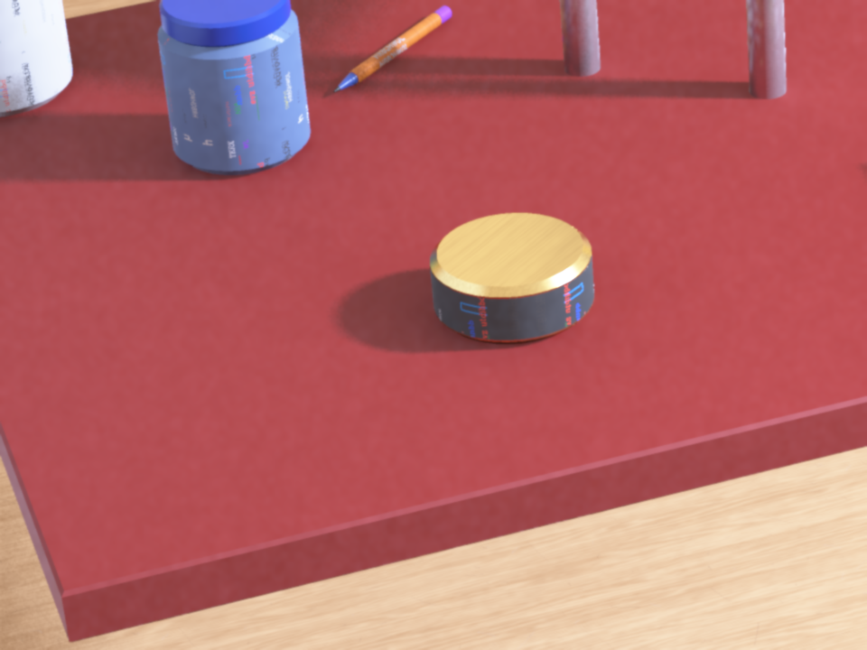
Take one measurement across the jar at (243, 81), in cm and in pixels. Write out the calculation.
True span ≈ 7.9 cm
Endpoints: (166, 91), (303, 75)
Span in the image = √((303 - 166)² + (91 - 75)²) = 138 px
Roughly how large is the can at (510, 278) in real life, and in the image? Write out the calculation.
True span ≈ 8.4 cm
Endpoints: (432, 284), (592, 272)
Span in the image = √((592 - 432)² + (284 - 272)²) = 160 px
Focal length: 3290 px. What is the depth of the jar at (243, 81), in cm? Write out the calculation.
Depth = focal length × true span / span in the image = 3290 × 7.9 / 138 = 188.3 cm
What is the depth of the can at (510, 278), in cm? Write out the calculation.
Depth = focal length × true span / span in the image = 3290 × 8.4 / 160 = 172.7 cm
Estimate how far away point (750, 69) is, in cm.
191.6
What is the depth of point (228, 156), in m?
1.879
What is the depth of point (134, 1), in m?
3.680
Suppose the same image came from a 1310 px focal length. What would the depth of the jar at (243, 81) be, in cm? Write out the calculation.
Depth = focal length × true span / span in the image = 1310 × 7.9 / 138 = 75.0 cm
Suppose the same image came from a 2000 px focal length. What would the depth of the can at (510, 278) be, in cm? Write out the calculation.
Depth = focal length × true span / span in the image = 2000 × 8.4 / 160 = 105.0 cm
